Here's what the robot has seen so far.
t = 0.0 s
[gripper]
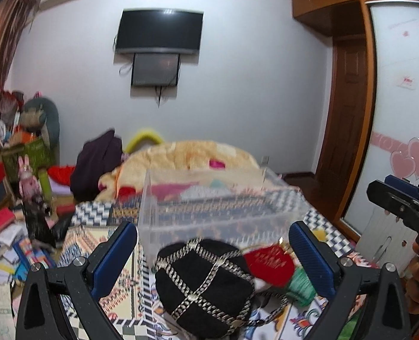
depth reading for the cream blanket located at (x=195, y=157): 0.90m
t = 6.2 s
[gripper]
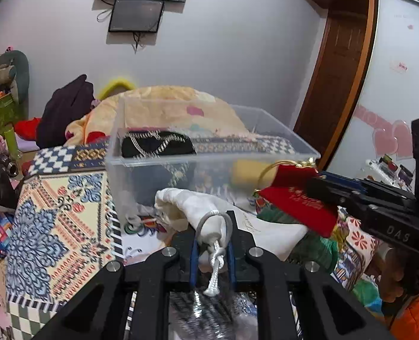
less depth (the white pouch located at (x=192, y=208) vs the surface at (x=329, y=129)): The white pouch located at (x=192, y=208)
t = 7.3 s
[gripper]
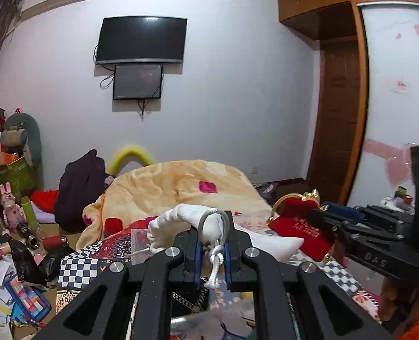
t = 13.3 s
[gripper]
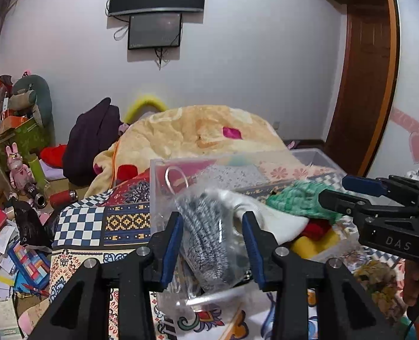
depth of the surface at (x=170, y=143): 0.68m
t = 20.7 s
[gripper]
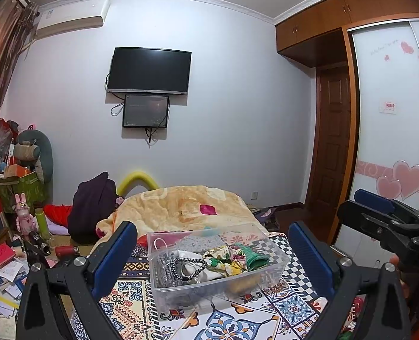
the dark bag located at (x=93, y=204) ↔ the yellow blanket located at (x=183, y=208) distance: 0.47m
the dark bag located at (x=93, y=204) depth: 0.77m
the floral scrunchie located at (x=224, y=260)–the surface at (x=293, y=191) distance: 2.31m
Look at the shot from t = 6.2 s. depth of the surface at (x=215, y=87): 1.63m
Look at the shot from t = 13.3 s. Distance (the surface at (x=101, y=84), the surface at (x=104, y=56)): 0.24m
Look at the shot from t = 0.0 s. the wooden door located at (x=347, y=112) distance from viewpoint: 1.62m
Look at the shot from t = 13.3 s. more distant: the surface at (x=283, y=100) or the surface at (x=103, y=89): The surface at (x=283, y=100)
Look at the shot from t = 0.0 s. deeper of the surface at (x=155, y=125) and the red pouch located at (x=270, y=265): The surface at (x=155, y=125)
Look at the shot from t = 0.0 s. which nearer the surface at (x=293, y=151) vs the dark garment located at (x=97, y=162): The dark garment located at (x=97, y=162)
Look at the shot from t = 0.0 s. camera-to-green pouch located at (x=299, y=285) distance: 0.17m
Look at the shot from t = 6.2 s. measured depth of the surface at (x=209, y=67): 1.49m
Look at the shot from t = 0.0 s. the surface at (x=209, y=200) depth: 0.39m
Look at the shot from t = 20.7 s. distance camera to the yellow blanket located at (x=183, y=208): 0.90m
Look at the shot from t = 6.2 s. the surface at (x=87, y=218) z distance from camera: 0.16m
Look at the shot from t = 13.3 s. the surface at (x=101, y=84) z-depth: 1.16m
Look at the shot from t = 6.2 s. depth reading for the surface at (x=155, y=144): 0.23m
